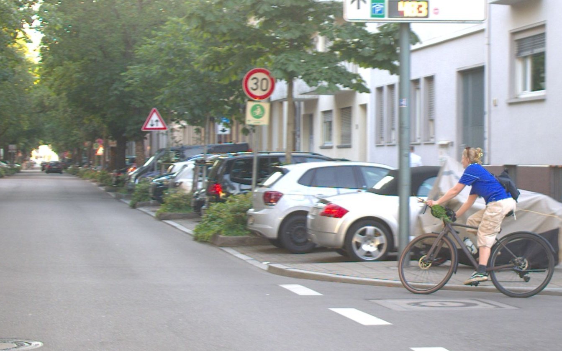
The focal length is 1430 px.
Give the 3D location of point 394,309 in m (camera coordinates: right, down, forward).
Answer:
(1.13, 1.33, 14.32)

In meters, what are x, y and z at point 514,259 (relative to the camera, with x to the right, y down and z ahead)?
(2.45, 0.87, 15.06)

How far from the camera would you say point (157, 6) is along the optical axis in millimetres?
60190

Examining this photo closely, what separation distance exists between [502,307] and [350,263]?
21.4 ft

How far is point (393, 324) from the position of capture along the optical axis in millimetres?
12611

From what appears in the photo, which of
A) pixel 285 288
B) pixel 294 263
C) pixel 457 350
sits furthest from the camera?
pixel 294 263

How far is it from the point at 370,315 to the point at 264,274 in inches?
225

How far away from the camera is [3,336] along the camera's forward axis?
1179 centimetres

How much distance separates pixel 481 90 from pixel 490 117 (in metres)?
0.96

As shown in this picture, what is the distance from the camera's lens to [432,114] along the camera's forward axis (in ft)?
127

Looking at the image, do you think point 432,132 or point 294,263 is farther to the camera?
point 432,132

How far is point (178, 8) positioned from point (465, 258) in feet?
144

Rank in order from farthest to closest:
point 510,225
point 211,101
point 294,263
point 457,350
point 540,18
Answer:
point 211,101 > point 540,18 > point 294,263 > point 510,225 > point 457,350

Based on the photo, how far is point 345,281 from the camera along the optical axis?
56.9 ft

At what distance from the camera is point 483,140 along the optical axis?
33.8 metres

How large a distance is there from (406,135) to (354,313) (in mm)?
27847

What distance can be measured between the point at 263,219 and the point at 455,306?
8828 millimetres

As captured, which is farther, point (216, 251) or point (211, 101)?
point (211, 101)

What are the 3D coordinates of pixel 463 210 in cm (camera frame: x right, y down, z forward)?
(195, 37, 1537)

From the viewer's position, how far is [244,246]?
24373 mm

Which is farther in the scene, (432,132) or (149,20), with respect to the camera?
(149,20)

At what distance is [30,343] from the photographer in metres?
11.3

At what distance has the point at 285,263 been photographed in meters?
21.2
